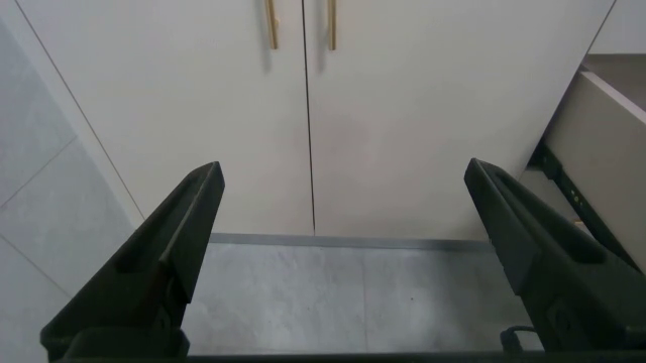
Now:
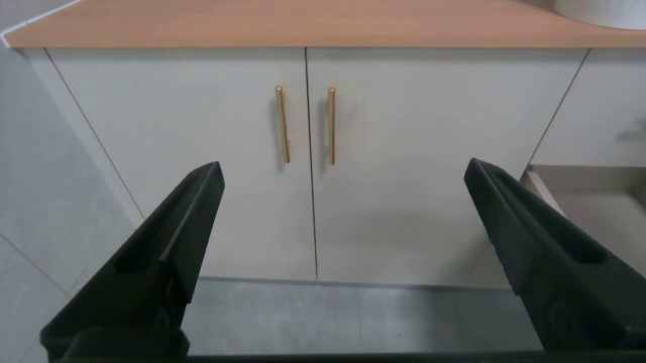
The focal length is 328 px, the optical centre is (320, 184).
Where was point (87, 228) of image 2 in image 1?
[22, 143]
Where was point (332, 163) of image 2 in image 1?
[332, 49]
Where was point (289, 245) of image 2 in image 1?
[280, 184]
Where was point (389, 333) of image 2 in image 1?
[399, 297]
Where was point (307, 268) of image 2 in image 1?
[302, 218]
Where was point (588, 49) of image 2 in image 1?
out of view
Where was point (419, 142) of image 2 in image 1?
[444, 20]
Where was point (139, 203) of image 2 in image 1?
[96, 123]
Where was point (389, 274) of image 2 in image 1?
[399, 226]
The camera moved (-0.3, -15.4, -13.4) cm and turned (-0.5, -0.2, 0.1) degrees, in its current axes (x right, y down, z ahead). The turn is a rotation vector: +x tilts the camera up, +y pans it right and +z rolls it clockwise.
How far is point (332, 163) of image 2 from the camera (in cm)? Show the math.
In image 1: (332, 49)
Lens distortion: small
Without the rotation = (332, 49) rotated by (0.5, 0.2, -0.1) degrees = (333, 46)
Disparity in y = 46 - 163 = -117 px
Pixels from centre = 46 - 184 = -138 px
Depth = (focal length * move down - pixels from centre * move ahead) / disparity = (328 * (-15.4) - (-138) * (-13.4)) / (-117) = (-5051.2 - 1849.2) / (-117) = -6900.4 / (-117) = 59.0 cm
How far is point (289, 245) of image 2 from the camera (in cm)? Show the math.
In image 1: (280, 184)
Lens distortion: small
Without the rotation = (280, 184) rotated by (0.5, 0.2, -0.1) degrees = (281, 181)
Disparity in y = 181 - 245 = -64 px
Pixels from centre = 181 - 184 = -3 px
Depth = (focal length * move down - pixels from centre * move ahead) / disparity = (328 * (-15.4) - (-3) * (-13.4)) / (-64) = (-5051.2 - 40.2) / (-64) = -5091.4 / (-64) = 79.6 cm
